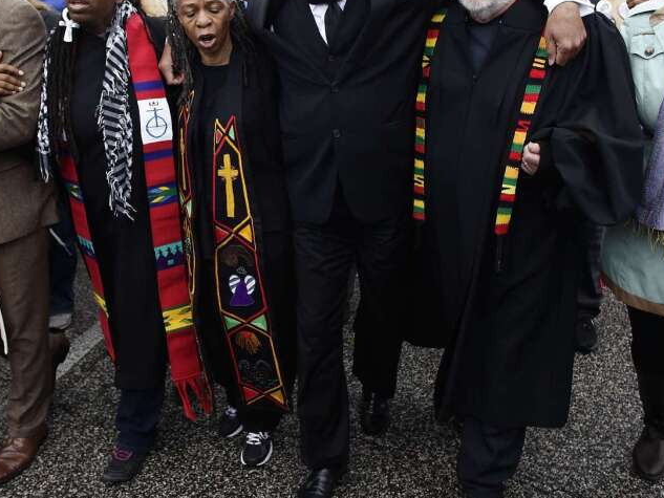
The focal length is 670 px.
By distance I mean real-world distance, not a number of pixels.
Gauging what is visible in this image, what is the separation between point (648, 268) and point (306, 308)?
44.5 inches

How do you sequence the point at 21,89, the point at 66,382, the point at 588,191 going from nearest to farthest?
the point at 588,191 < the point at 21,89 < the point at 66,382

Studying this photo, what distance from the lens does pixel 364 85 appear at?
2233 mm

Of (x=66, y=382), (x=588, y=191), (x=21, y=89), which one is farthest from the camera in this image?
(x=66, y=382)

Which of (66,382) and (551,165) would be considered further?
(66,382)

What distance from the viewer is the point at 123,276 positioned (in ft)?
8.61

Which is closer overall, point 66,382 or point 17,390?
point 17,390

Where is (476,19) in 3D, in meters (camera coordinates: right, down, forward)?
(0.47, -0.76, 2.20)

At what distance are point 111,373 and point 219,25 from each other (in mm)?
1997

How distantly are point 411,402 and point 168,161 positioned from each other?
5.13 feet

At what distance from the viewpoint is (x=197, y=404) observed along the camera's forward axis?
291 cm

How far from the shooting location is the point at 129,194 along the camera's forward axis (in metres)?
2.45

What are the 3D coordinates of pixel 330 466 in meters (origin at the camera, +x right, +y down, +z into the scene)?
(-0.01, 0.79, 2.59)

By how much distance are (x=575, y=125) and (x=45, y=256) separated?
6.96 feet

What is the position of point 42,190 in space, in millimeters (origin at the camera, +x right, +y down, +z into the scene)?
(-1194, -242, 2685)

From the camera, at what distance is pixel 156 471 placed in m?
2.75

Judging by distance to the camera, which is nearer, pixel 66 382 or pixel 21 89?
pixel 21 89

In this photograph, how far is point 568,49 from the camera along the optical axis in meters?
2.00

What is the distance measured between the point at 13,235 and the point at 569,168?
205 cm

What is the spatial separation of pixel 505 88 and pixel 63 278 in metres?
2.84

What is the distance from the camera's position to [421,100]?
7.55 feet

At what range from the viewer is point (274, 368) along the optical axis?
2696 millimetres

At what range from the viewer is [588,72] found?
2.09 m
